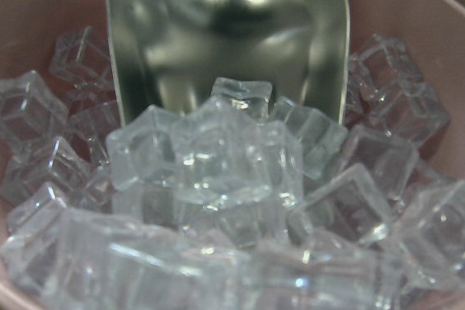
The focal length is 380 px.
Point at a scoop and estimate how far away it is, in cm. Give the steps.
Position in the image: (179, 36)
Edge pixels: (110, 53), (347, 53)
Span in the image = 347 - 110 = 237 px
Real span ≈ 10.5 cm
Depth = focal length × real span / span in the image = 380 × 10.5 / 237 = 16.8 cm
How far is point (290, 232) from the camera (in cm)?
13.2
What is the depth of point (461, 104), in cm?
16.0
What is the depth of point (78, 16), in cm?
17.9
